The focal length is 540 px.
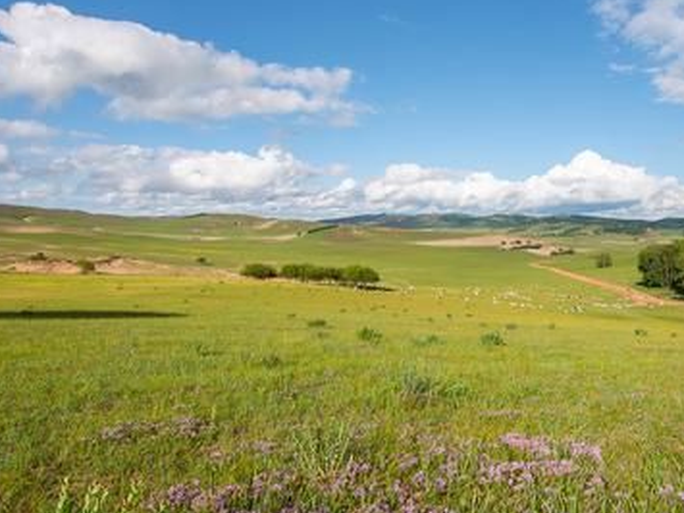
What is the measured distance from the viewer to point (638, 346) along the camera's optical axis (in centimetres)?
2037

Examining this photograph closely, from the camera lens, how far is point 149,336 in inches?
753

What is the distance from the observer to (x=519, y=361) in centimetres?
1312

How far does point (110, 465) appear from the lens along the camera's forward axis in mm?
5403

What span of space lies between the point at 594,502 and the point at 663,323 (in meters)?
55.7

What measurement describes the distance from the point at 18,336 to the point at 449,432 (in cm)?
1622

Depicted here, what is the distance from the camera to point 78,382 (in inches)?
384

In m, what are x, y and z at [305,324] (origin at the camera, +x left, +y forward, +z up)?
(1.69, 29.25, -3.71)

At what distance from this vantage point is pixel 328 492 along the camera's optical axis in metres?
4.20

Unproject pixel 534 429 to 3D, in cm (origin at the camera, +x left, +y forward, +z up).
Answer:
(-235, 617, -212)

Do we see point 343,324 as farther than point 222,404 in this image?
Yes

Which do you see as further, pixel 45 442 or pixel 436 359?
pixel 436 359

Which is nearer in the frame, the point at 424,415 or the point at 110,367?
the point at 424,415

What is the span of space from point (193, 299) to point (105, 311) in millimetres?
15422

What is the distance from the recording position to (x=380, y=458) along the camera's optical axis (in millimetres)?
5150

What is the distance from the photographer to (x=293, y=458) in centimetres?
527

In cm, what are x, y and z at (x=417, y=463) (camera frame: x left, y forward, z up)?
(-72, 494, -196)

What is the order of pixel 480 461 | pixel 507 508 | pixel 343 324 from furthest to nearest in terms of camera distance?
pixel 343 324
pixel 480 461
pixel 507 508

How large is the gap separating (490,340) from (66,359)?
1226cm

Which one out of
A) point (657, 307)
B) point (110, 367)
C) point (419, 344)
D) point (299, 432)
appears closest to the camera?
point (299, 432)

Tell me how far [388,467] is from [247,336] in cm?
1600

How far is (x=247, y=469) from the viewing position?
503 centimetres

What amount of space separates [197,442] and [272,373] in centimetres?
452
